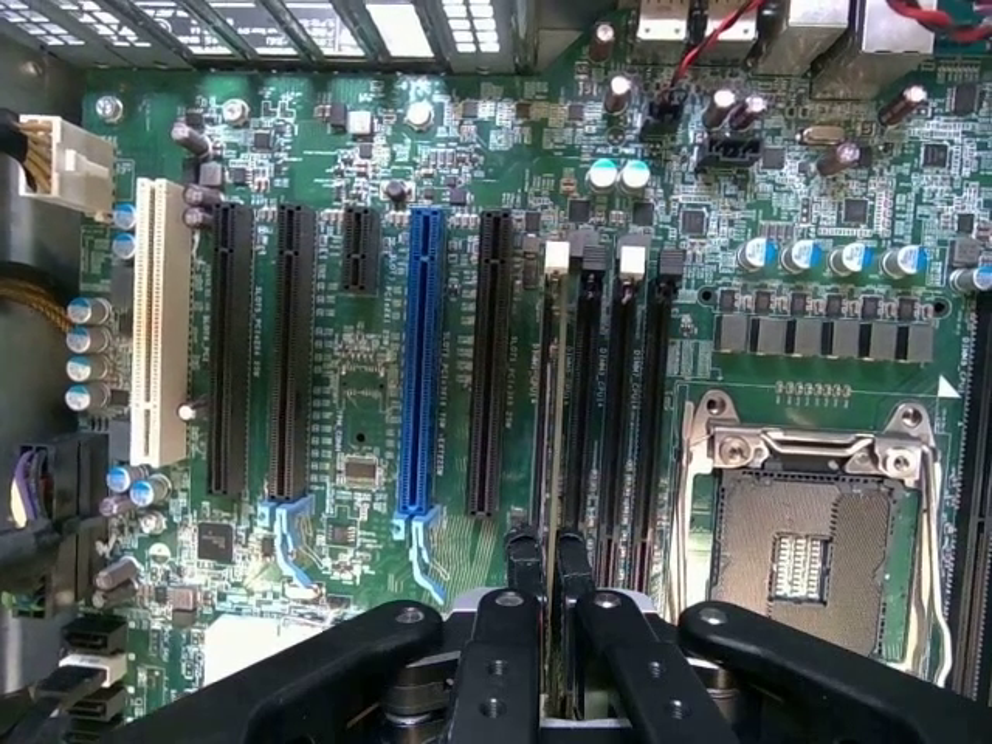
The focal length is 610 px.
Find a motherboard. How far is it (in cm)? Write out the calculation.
Position in the image: (462, 309)
Opposite edges: (80, 377), (972, 339)
Size in the image = sqrt((972 - 80)^2 + (377 - 339)^2) = 893 px
True size: about 26.8 cm
Depth = focal length * true size / size in the image = 610 * 26.8 / 893 = 18.3 cm
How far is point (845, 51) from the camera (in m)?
0.154
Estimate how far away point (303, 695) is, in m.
0.082
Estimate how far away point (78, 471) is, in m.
0.186
